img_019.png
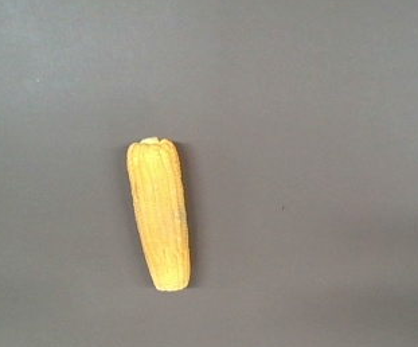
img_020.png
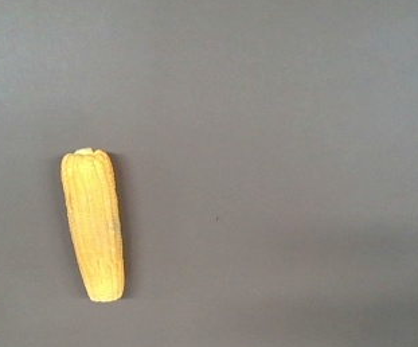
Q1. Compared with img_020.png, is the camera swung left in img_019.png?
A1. Yes.

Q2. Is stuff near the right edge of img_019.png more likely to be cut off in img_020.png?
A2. No.

